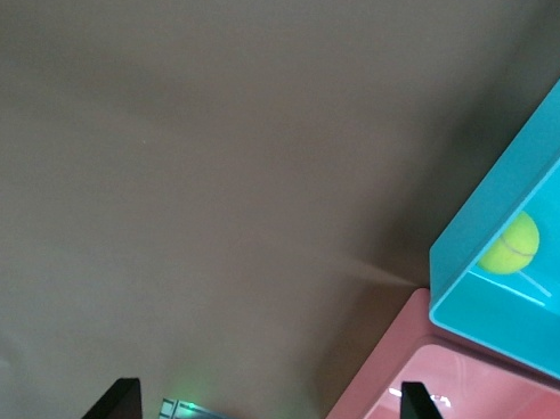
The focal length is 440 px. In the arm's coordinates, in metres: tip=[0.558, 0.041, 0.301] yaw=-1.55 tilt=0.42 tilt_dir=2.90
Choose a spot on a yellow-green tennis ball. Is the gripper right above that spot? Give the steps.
Yellow-green tennis ball: pixel (512, 251)
Spot straight below the gripper: (325, 136)
Gap right in the picture ≈ 0.176 m
Gap up in the picture ≈ -0.084 m
Picture right, in the arm's axes = (cos(yaw), sin(yaw)) = (cos(-1.55), sin(-1.55)) = (0.021, -1.000)
Picture up, in the arm's axes = (-sin(yaw), cos(yaw)) = (1.000, 0.021)
Move = gap right × picture right + gap up × picture up = 0.176 × (0.021, -1.000) + (-0.084) × (1.000, 0.021) = (-0.080, -0.178) m
New position = tip + move = (0.558, 0.041) + (-0.080, -0.178) = (0.478, -0.137) m
Length of the move = √((-0.080)² + (-0.178)²) = 0.195 m
Lined up (within 0.02 m)? 0.195 ≥ 0.02, so no
